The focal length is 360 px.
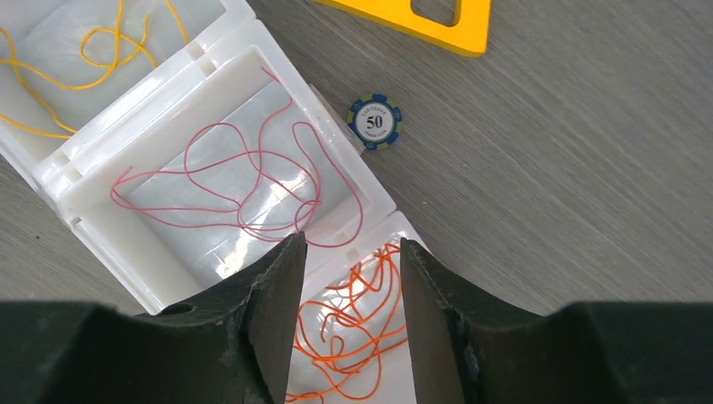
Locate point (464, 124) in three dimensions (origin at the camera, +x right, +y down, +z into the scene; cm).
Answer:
(7.9, -5.8, 27.1)

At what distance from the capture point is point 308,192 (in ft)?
0.886

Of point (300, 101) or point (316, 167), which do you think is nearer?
point (300, 101)

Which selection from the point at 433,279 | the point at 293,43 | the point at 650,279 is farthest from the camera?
the point at 650,279

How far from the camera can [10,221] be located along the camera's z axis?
266mm

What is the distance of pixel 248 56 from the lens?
18.3 centimetres

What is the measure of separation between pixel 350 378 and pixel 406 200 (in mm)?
151

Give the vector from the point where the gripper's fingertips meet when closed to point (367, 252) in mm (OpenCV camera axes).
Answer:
(8, 10, 51)

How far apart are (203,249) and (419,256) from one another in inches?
8.23

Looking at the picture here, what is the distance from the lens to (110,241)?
9.02 inches

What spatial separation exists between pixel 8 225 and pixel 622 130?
468 mm

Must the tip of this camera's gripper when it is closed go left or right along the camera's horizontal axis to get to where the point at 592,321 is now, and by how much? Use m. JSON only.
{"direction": "right", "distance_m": 0.025}

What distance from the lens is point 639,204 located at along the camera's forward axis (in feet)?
0.945

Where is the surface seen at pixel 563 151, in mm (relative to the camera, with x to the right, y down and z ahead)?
(158, -39, 278)

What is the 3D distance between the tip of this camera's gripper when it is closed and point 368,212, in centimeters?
5.2

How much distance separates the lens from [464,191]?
0.915 ft

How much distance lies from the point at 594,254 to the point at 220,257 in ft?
0.973

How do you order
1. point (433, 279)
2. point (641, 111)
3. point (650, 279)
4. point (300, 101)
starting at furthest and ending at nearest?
point (650, 279) → point (641, 111) → point (300, 101) → point (433, 279)

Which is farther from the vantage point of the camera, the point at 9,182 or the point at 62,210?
the point at 9,182

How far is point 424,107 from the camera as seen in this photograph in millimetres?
267

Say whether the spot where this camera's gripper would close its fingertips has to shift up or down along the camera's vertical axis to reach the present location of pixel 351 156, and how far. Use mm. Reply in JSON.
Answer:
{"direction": "up", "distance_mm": 42}

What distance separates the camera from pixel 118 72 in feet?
0.815

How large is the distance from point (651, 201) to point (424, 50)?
218mm

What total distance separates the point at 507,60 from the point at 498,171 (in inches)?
3.20

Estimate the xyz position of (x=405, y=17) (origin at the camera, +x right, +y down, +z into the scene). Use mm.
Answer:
(31, -124, 241)

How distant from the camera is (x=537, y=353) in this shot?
1.73 inches

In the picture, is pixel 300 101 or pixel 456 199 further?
pixel 456 199
